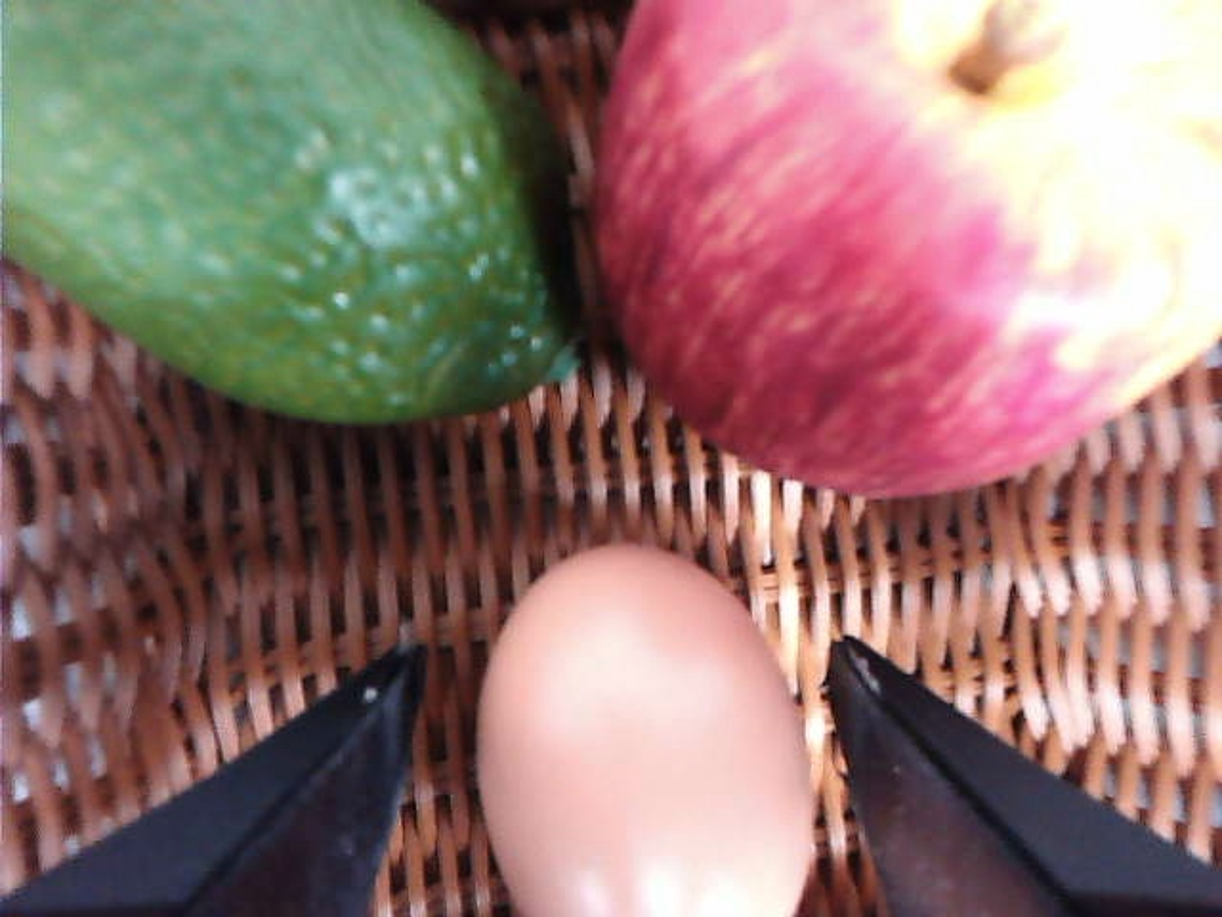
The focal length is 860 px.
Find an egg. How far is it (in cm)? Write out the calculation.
Pixel: (646, 765)
Edges: (478, 731), (802, 731)
Size in the image = 802 - 478 = 324 px
Actual size ≈ 4.2 cm
Distance = focal length · actual size / size in the image = 860 · 4.2 / 324 = 11.1 cm
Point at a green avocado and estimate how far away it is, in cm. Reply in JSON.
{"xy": [302, 195], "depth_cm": 8.3}
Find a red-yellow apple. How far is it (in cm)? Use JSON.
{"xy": [909, 234], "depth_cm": 6.7}
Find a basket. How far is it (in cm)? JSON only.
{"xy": [214, 554], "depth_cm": 13.1}
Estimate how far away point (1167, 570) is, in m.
0.123
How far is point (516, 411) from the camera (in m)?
0.135
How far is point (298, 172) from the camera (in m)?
0.082
